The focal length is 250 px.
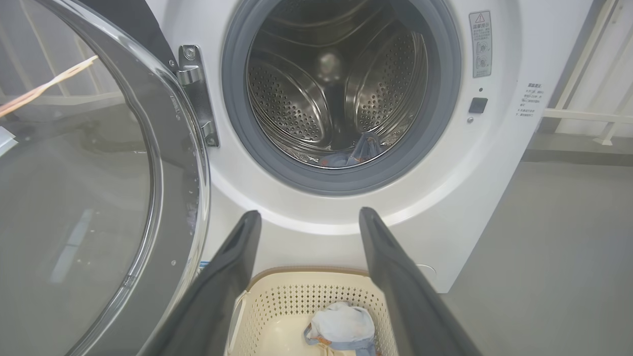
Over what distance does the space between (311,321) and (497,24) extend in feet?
1.858

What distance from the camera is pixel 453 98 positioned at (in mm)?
353

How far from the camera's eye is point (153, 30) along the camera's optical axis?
24.5 cm

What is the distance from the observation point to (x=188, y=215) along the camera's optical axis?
25.4 cm

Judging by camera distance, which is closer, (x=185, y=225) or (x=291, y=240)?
(x=185, y=225)

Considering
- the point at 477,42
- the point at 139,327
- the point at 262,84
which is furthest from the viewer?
the point at 262,84

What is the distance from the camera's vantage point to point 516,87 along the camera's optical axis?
0.327 metres

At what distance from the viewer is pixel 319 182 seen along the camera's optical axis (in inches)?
17.19

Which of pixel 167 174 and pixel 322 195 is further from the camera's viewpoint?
pixel 322 195

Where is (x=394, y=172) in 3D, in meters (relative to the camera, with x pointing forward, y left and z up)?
(0.422, -0.133, 0.009)

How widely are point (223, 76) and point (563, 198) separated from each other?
129.4 centimetres

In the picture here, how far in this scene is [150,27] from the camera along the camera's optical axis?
0.791 ft

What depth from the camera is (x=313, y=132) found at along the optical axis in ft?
2.537

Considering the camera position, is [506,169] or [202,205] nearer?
[202,205]

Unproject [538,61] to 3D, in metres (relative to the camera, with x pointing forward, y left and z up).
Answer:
(0.306, -0.290, 0.153)

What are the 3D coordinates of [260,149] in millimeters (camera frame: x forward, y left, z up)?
(401, 90, 46)

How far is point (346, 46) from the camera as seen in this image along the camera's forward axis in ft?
2.053

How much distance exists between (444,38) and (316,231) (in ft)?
1.196

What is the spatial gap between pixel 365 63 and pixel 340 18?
12.8cm

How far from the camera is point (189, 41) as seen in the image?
31.0 centimetres

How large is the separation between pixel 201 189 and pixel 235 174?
0.182m

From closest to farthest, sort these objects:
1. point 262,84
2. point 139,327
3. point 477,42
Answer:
point 139,327 → point 477,42 → point 262,84

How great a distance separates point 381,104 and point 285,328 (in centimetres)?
62.8
